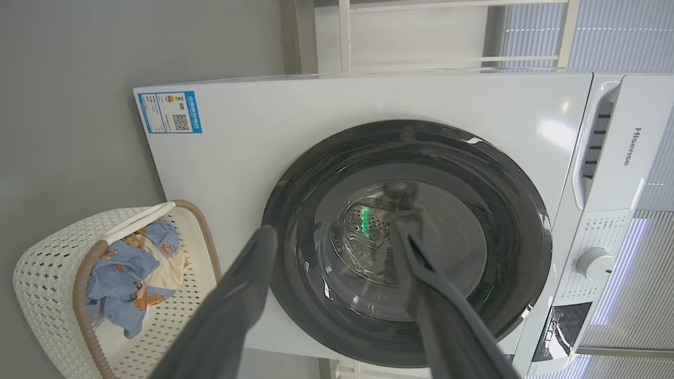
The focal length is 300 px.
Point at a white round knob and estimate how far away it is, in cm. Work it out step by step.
Location: (594, 263)
Edge pixels: (581, 254), (611, 273)
Size in pixels = √((611 − 581)² + (273 − 254)²) = 36 px
True size ≈ 5.5 cm
Distance = focal length × true size / size in pixels = 300 × 5.5 / 36 = 45.8 cm
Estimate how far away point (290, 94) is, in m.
0.43
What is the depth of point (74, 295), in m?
0.29
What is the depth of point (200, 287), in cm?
53.5
